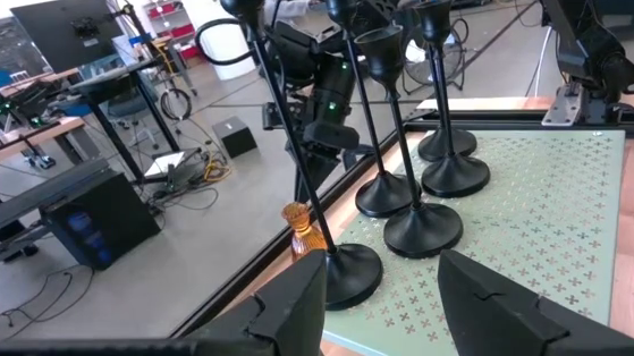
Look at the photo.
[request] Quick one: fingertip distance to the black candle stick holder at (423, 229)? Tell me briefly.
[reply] roughly 201 mm
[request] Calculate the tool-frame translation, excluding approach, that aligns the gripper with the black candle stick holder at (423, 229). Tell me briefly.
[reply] Move 50 mm to the right and 71 mm down.
